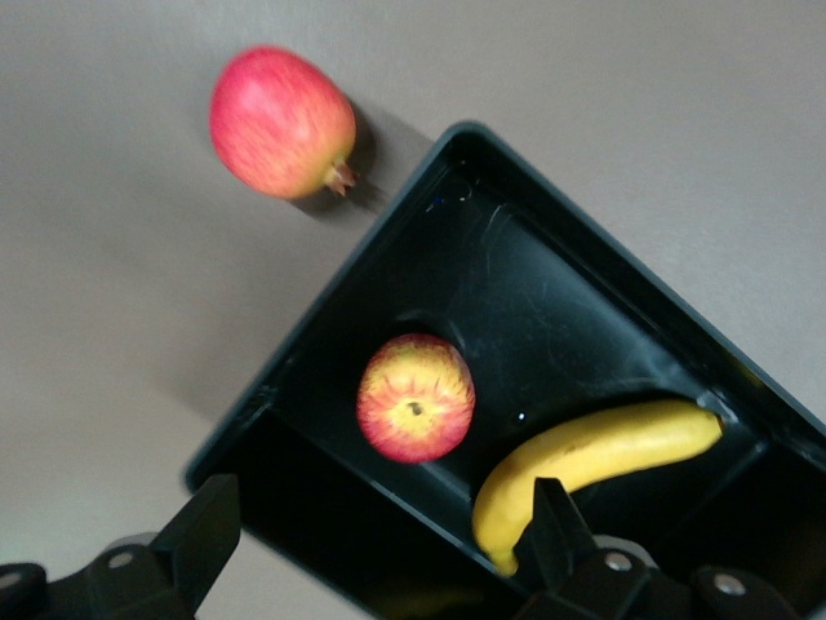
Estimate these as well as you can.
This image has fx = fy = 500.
[request] Let me know the depth of the banana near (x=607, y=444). I need it in millimeters. Reply in plain English.
[reply] The depth is 318mm.
[request] What move in the plane at right angles to the fingers makes the tool tip face the apple near (x=417, y=394) head-on in millimeters? Reply in plain English.
[reply] Needs 10mm right and 7mm up to point at the apple near (x=417, y=394).
[request] What's the distance from my viewpoint to the tray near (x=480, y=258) in millimeters? Reply in plain English.
[reply] It's roughly 328mm from the lens.
[request] How far am I from the pinkish-red round fruit near (x=282, y=123), measured at the fingertips in millimeters? Reply in plain English.
[reply] Around 186mm to the pinkish-red round fruit near (x=282, y=123).
[request] Determine the left-right offset of the banana from the fingertips. I need it in millimeters. Reply in plain English.
[reply] 131mm right or so.
[request] Is the target, the tray, left or right of where the fingers are? Reply in plain English.
[reply] The tray? right.
